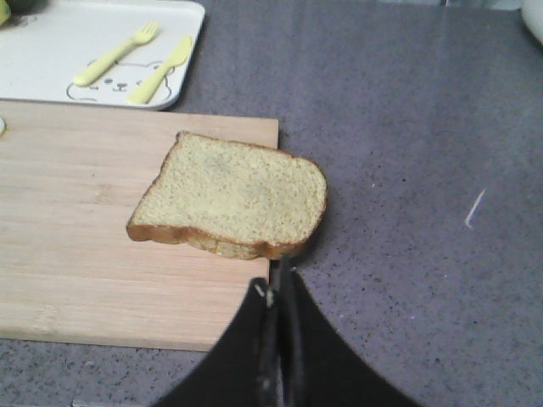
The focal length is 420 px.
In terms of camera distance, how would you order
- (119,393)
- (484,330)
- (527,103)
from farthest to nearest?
1. (527,103)
2. (484,330)
3. (119,393)

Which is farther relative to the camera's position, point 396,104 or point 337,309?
point 396,104

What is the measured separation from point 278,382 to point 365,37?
22.44 inches

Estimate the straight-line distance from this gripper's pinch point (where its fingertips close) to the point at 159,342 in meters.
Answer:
0.184

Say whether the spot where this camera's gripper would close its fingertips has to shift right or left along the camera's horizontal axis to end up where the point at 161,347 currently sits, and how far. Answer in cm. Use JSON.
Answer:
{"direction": "left", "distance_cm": 7.4}

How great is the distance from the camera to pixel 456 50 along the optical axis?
22.70 inches

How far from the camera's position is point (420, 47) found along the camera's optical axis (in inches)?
22.78

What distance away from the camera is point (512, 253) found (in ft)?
1.138

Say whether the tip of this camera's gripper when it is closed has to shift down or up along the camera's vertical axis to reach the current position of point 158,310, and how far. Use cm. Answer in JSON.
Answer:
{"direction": "down", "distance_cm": 4.7}

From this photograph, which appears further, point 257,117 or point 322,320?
point 257,117

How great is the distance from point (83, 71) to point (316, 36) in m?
0.310

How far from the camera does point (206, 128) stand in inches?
16.35

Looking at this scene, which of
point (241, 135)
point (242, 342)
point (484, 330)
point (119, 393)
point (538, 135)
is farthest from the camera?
point (538, 135)

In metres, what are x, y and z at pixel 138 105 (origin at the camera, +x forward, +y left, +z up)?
(0.437, 0.136, 0.092)

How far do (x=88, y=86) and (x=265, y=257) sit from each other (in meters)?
0.308

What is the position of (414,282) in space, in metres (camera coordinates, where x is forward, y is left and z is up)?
(0.324, -0.112, -0.069)

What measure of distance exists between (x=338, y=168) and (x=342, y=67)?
189mm

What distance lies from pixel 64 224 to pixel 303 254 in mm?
190

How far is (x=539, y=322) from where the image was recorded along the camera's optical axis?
1.001ft

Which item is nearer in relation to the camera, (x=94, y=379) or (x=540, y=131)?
(x=94, y=379)

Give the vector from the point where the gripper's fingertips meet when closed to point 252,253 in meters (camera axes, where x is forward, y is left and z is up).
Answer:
(0.191, 0.015, -0.013)

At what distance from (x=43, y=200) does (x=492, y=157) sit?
42.1cm

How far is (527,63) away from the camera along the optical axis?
560 mm

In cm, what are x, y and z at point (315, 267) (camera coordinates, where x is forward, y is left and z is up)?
(33.0, -3.7, -5.8)

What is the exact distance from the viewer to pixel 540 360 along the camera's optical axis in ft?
0.939

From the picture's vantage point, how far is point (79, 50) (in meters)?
0.528

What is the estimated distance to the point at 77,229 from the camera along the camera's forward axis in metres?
0.327
